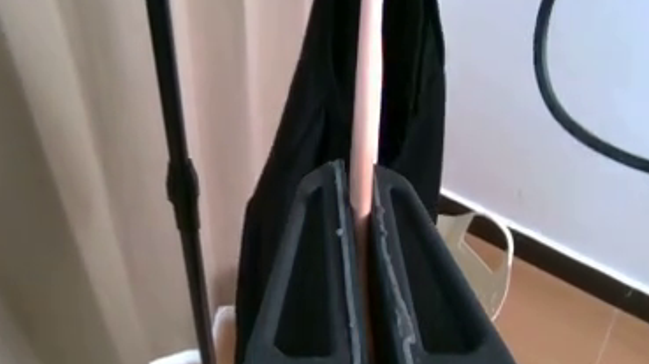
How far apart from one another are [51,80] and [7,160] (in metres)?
0.122

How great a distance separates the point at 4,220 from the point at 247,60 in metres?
0.467

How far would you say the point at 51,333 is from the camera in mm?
975

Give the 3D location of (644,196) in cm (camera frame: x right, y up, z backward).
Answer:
(73.3, -3.3, -132.6)

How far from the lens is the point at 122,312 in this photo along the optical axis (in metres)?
1.093

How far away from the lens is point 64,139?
0.781 m

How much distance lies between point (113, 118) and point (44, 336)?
16.22 inches

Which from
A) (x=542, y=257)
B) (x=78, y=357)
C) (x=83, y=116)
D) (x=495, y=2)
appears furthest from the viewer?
(x=542, y=257)

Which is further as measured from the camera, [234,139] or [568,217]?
[568,217]

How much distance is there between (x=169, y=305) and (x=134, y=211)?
0.290m

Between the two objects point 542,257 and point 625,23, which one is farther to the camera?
point 542,257

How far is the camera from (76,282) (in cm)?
91.6

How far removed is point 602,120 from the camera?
50.82 inches

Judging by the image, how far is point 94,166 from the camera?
92.0 cm

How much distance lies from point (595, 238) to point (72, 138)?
1.244 m

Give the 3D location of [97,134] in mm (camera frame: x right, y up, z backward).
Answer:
(-359, 75, -899)

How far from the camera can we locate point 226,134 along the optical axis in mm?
1078

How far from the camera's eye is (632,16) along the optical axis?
1.148 m

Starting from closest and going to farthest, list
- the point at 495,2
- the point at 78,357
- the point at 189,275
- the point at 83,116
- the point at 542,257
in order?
the point at 189,275
the point at 83,116
the point at 78,357
the point at 495,2
the point at 542,257

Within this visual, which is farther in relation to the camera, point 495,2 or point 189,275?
point 495,2

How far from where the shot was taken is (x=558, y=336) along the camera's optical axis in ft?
4.751

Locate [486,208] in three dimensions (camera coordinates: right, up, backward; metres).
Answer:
(0.448, -0.074, -1.607)

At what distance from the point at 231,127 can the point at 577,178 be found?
0.856 meters
